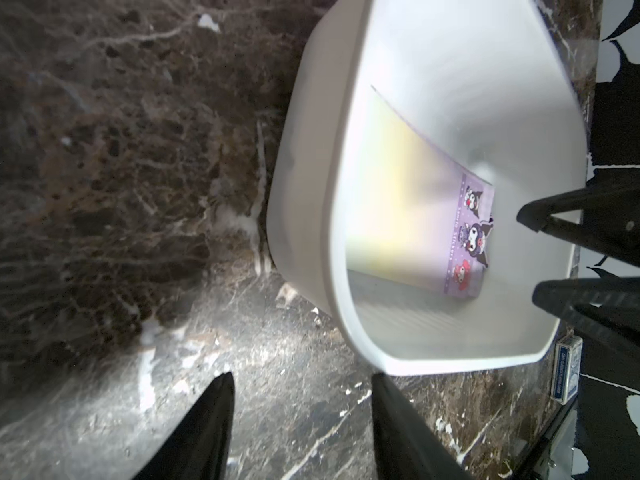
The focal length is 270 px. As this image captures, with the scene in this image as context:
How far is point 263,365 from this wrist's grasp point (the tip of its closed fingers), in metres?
0.051

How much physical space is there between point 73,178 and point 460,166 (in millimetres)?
244

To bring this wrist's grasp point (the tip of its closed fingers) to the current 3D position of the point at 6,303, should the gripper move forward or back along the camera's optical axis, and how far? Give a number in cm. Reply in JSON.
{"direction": "back", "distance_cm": 1.8}

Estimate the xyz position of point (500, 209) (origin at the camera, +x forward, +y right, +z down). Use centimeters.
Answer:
(25.2, 15.7, -2.6)

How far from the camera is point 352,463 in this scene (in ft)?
0.636

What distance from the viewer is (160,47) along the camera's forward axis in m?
0.097

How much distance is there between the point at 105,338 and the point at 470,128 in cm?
25.3

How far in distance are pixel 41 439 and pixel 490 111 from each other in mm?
286

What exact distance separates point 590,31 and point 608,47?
141 millimetres

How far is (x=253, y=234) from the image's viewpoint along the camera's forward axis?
0.425 feet

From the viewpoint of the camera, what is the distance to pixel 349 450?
0.190 metres

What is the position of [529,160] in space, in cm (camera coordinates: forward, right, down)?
(22.4, 16.2, -5.9)

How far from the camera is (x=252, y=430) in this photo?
0.461 feet

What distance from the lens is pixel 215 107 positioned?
11.2 cm

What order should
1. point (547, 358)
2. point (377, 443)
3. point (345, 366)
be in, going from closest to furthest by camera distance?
point (377, 443), point (345, 366), point (547, 358)

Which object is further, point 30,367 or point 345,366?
point 345,366

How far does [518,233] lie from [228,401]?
0.830ft

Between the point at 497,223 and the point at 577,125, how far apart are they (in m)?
0.083

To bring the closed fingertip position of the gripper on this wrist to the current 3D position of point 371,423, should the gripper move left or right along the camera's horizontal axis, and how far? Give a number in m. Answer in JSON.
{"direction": "right", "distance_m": 0.044}

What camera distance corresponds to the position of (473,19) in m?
0.131

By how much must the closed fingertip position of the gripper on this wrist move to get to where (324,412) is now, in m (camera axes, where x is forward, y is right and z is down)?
(0.076, 0.011, 0.053)

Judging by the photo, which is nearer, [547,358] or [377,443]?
[377,443]

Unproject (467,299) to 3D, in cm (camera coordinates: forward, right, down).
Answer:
(24.8, 12.7, 4.8)

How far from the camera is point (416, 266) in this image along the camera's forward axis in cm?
20.8

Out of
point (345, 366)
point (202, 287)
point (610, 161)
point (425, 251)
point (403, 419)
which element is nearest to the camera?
point (403, 419)

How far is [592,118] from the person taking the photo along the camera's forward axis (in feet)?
1.636
